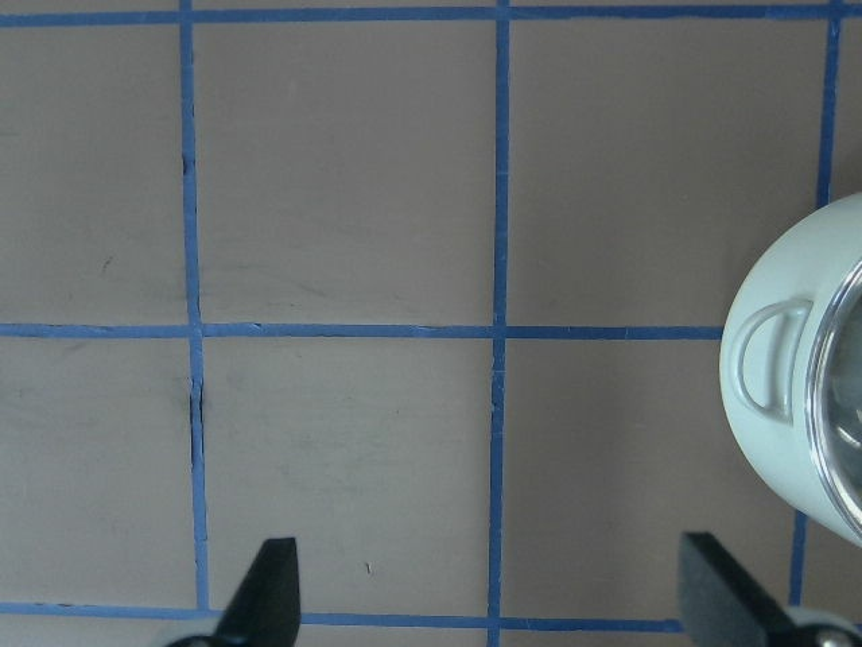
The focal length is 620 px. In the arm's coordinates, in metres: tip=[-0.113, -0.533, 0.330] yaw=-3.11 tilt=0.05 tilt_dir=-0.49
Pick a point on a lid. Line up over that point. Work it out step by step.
Lid: pixel (839, 461)
Spot straight below the gripper: (469, 365)
Error right in the image ≈ 0.207 m
Error up in the image ≈ -0.038 m
Image right, in the arm's axes = (cos(yaw), sin(yaw)) = (cos(-3.11), sin(-3.11)) = (-1.000, -0.032)
Image up, in the arm's axes = (-sin(yaw), cos(yaw)) = (0.032, -1.000)
Move = error right × image right + error up × image up = 0.207 × (-1.000, -0.032) + (-0.038) × (0.032, -1.000) = (-0.208, 0.031) m
New position = tip + move = (-0.113, -0.533) + (-0.208, 0.031) = (-0.321, -0.502) m
Length of the move = √((-0.208)² + 0.031²) = 0.210 m
Lined up to begin with (within 0.02 m)? 0.210 ≥ 0.02, so no
